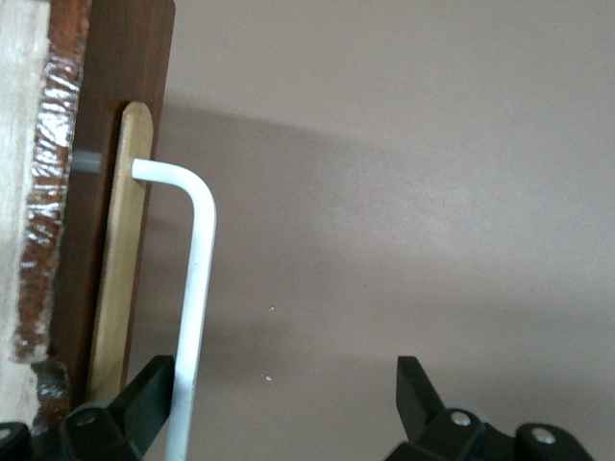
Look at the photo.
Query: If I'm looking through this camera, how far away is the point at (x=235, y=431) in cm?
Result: 28.6 cm
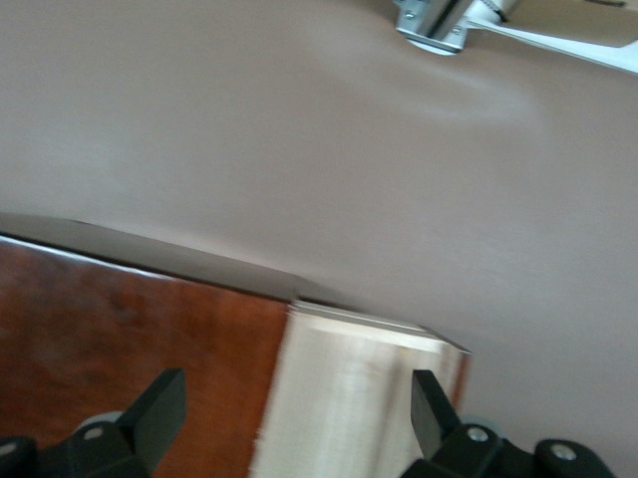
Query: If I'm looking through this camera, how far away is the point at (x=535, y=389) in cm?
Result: 46.7 cm
